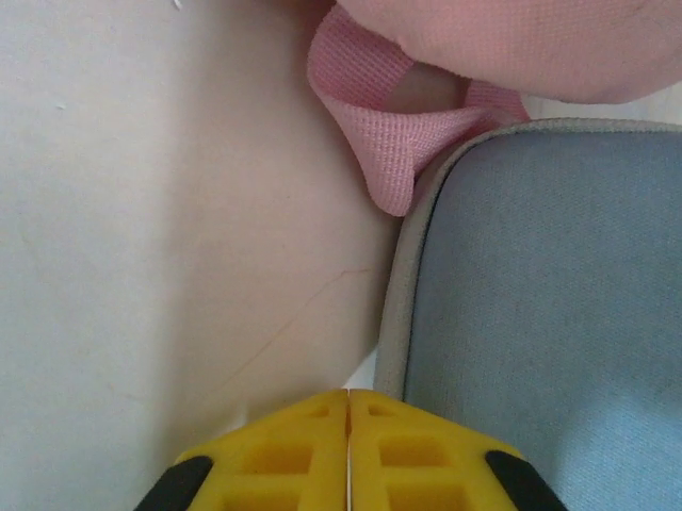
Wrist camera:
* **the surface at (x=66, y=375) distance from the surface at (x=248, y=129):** 54 mm
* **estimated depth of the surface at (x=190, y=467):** 61 mm
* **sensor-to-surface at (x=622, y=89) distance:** 83 mm
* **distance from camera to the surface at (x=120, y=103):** 70 mm
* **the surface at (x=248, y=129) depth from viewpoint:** 84 mm
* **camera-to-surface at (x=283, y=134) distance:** 89 mm
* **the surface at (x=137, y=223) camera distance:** 72 mm
